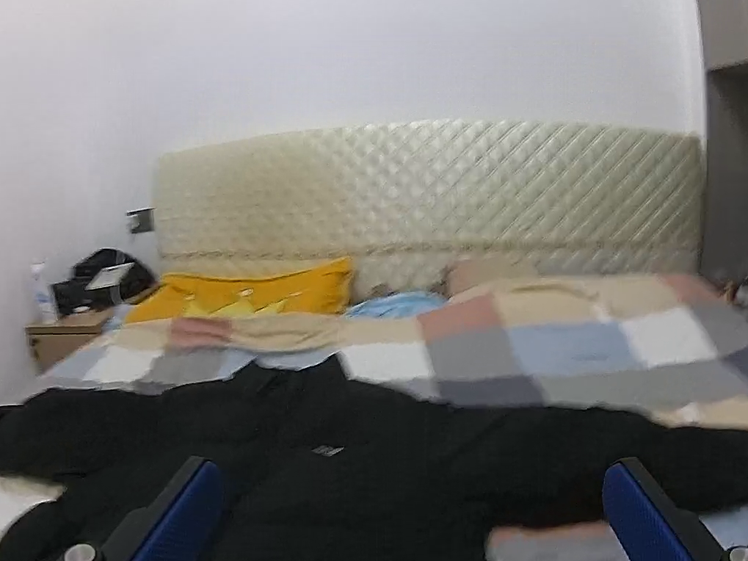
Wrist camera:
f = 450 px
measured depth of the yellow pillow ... 1.15m.
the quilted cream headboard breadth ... 0.46m.
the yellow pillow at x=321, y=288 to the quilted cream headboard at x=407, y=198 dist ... 0.35m.
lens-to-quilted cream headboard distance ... 1.24m.
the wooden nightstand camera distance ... 1.15m.
